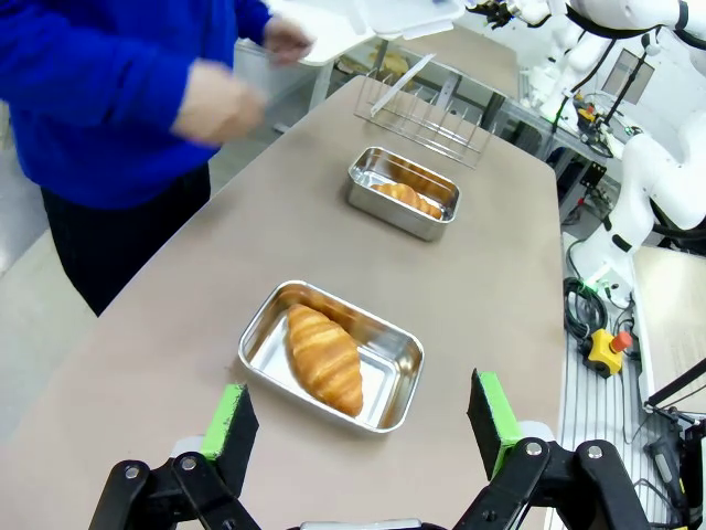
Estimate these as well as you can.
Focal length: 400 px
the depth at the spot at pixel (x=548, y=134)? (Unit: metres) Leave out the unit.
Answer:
1.656
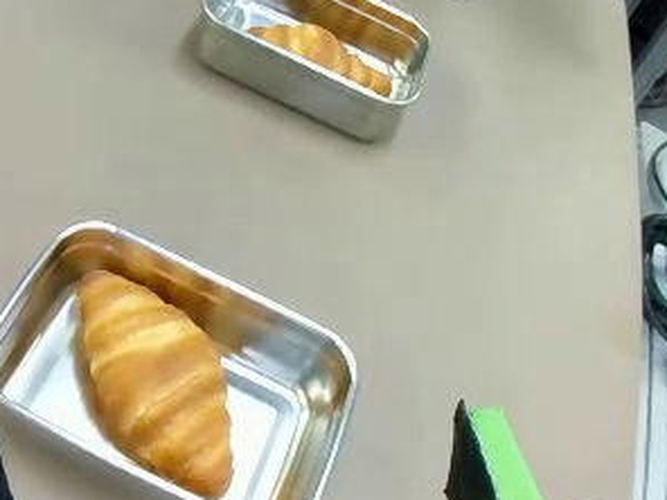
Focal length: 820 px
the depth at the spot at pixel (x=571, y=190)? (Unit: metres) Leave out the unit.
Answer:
0.727
